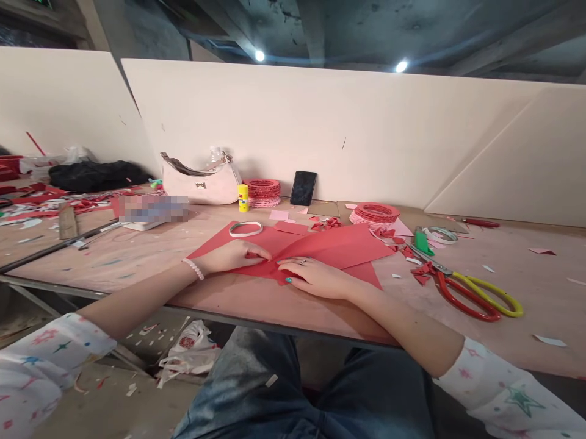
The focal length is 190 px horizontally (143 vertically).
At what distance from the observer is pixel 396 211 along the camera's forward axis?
56.9 cm

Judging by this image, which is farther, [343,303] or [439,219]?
[439,219]

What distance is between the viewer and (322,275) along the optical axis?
0.320 m

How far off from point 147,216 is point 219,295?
14.92 inches

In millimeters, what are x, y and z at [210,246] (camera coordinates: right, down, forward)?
(-184, 79, 427)

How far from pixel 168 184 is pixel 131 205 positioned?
153 mm

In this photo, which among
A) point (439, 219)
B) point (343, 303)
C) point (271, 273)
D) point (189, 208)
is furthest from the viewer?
point (439, 219)

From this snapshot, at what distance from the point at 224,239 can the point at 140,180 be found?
0.645m

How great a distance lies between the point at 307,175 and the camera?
68.7cm

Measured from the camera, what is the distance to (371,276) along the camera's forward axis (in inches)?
15.15

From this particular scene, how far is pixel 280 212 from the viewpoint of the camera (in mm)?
632

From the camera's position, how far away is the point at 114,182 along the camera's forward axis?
27.64 inches

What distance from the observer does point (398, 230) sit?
0.572 metres

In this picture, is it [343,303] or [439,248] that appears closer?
[343,303]

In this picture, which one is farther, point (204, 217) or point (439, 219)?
point (439, 219)

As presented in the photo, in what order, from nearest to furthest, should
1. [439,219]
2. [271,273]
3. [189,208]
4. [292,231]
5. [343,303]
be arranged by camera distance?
1. [343,303]
2. [271,273]
3. [292,231]
4. [189,208]
5. [439,219]

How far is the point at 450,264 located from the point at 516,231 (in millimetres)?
452

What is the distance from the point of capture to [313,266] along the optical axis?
342mm

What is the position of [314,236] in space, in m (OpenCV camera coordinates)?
(0.055, 0.058, 0.493)

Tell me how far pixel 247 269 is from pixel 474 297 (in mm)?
426

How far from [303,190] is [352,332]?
1.817ft

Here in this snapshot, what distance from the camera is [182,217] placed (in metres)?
0.573

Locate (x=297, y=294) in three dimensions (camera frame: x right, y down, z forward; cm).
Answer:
(0.7, 16.9, 32.6)
